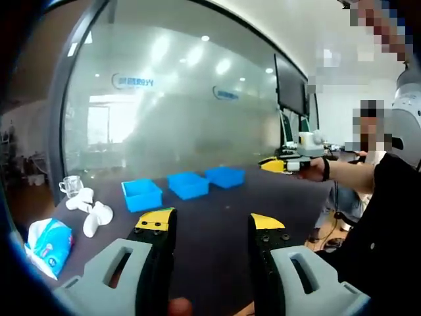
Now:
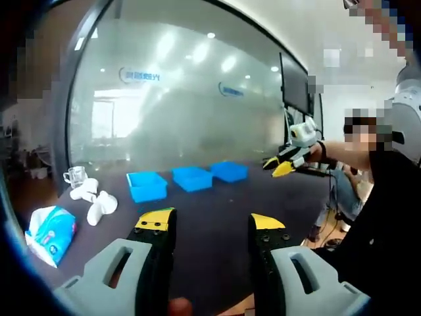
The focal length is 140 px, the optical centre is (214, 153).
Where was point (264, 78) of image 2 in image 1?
[258, 80]
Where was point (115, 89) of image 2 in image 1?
[109, 95]
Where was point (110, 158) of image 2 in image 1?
[105, 165]
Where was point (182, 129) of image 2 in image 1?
[177, 134]
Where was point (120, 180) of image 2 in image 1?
[115, 189]
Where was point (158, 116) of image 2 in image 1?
[153, 121]
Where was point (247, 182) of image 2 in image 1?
[244, 186]
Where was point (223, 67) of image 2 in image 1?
[217, 70]
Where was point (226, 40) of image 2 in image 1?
[221, 43]
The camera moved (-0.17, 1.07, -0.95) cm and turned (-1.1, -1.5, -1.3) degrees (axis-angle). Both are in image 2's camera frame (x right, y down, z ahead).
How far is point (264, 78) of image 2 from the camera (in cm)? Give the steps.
Match in image 1: (258, 80)
Lens distortion: too large to triangulate
Estimated depth ~ 116.1 cm
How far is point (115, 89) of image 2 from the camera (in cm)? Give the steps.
Match in image 1: (109, 95)
Lens distortion: too large to triangulate
Estimated depth ~ 52.6 cm
